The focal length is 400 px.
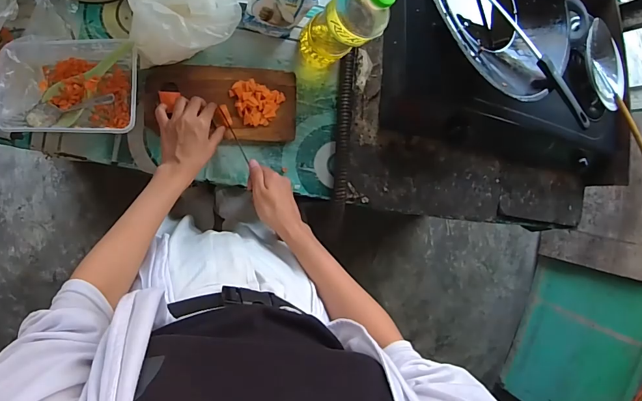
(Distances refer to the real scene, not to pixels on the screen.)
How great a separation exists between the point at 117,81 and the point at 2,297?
3.922 feet

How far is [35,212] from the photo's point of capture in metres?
1.15

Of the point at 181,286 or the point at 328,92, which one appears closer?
the point at 181,286

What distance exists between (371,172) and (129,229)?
1.363 feet

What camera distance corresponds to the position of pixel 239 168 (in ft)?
2.04

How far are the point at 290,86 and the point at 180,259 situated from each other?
1.069 ft

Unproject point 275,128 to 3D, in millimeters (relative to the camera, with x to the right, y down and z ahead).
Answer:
(-70, -111, 613)

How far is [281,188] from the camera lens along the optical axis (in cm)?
55.9

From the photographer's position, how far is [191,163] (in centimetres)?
50.2

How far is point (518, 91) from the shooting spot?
584 millimetres

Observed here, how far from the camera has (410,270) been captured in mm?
1704

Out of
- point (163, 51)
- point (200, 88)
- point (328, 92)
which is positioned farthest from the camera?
point (328, 92)

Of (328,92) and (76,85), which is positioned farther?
(328,92)

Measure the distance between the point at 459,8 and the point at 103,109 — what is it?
87.42 inches

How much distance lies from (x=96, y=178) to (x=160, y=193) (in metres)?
0.96

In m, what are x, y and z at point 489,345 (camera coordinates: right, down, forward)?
(0.997, 0.819, 2.024)

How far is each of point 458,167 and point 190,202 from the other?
0.84m

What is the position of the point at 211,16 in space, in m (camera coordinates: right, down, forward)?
(-0.134, -0.240, 0.470)

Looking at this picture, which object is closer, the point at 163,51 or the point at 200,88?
the point at 163,51

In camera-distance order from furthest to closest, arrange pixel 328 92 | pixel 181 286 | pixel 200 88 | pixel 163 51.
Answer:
pixel 328 92 → pixel 200 88 → pixel 163 51 → pixel 181 286

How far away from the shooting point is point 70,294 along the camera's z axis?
318 mm

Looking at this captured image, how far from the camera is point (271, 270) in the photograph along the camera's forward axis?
1.504 feet

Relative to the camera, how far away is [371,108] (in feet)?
2.23
